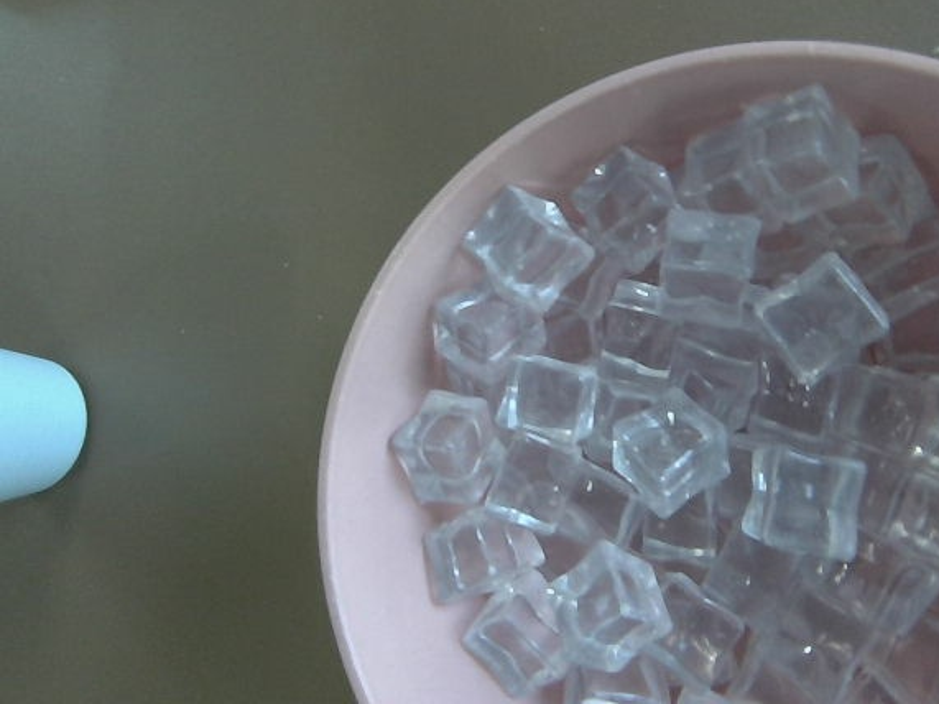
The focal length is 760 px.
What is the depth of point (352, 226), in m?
0.304
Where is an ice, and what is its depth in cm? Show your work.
Position in the image: (448, 448)
Opposite edges: (391, 445), (502, 449)
Span in pixels = sqrt((502 - 391)^2 + (449 - 445)^2) = 111 px
Physical span ≈ 3.1 cm
Depth = focal length * physical span / span in pixels = 760 * 3.1 / 111 = 21.2 cm
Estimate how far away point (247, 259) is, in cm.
31.7
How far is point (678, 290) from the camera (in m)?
0.209
